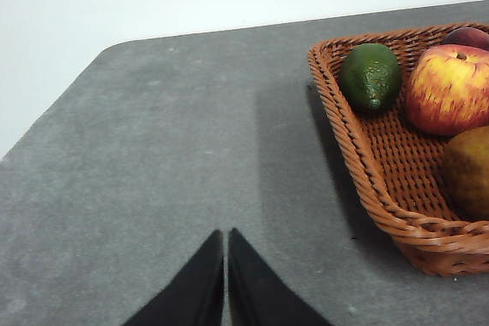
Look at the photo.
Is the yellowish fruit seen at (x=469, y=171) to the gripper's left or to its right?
right
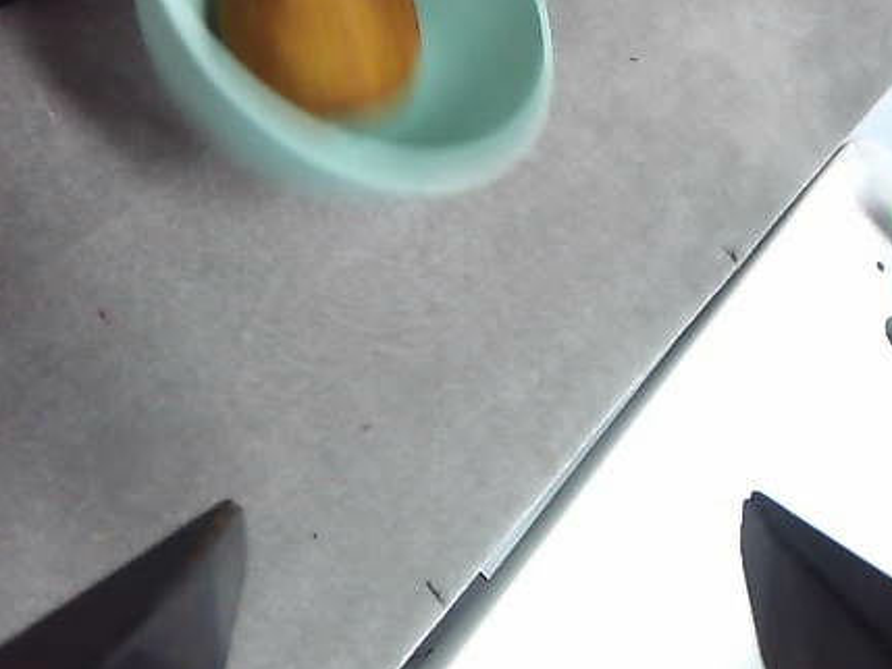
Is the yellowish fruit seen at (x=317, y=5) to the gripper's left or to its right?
left
